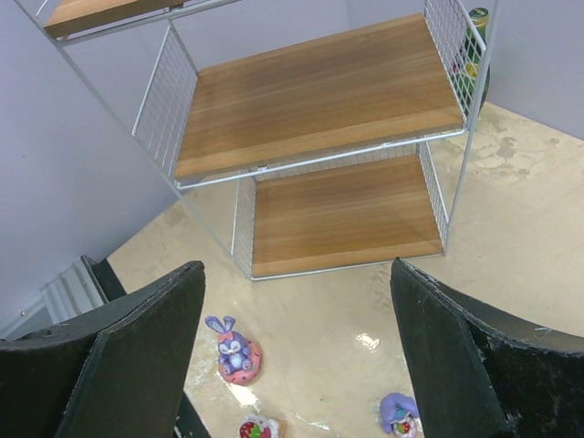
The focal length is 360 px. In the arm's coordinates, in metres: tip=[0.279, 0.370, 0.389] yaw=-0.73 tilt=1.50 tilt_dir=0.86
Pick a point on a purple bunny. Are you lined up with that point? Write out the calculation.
Purple bunny: pixel (234, 351)
Where the gripper would land, going straight down: (371, 406)
Error right in the picture ≈ -0.173 m
Error up in the picture ≈ 0.068 m
Picture right, in the arm's axes = (cos(yaw), sin(yaw)) = (cos(-0.73), sin(-0.73)) = (0.745, -0.667)
Picture up, in the arm's axes = (-sin(yaw), cos(yaw)) = (0.667, 0.745)
Move = error right × picture right + error up × picture up = -0.173 × (0.745, -0.667) + 0.068 × (0.667, 0.745) = (-0.084, 0.166) m
Target = tip + move = (0.279, 0.370) + (-0.084, 0.166) = (0.195, 0.536) m
Length of the move = √((-0.084)² + 0.166²) = 0.186 m
Lined up (within 0.02 m)? 0.186 ≥ 0.02, so no
